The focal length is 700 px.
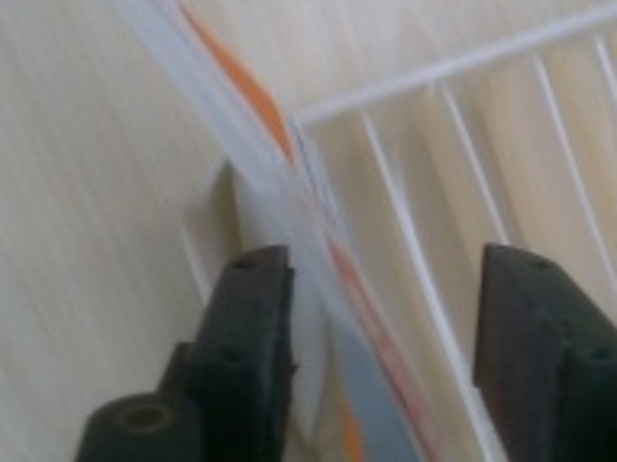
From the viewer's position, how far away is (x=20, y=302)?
0.281 m

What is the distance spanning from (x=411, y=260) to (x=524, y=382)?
192mm

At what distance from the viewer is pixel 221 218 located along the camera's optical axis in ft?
0.923

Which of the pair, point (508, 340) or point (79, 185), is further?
point (79, 185)

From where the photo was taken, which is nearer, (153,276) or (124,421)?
(124,421)

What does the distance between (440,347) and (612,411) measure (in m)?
0.206

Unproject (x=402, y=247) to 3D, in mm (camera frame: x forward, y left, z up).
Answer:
(277, -37, -7)

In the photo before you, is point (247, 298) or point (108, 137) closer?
point (247, 298)

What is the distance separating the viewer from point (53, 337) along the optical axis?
0.921 feet

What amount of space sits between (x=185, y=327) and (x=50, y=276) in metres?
0.058

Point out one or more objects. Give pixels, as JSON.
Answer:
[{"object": "packet", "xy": [350, 337]}]

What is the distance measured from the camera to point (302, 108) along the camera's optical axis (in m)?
0.281

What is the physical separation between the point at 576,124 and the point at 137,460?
0.656ft

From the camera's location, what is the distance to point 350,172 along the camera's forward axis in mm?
279

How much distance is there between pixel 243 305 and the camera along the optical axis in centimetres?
9.1

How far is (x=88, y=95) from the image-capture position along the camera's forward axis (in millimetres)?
281

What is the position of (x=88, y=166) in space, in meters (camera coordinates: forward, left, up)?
(0.281, 0.087, 0.025)

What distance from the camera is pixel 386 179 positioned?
0.277 metres
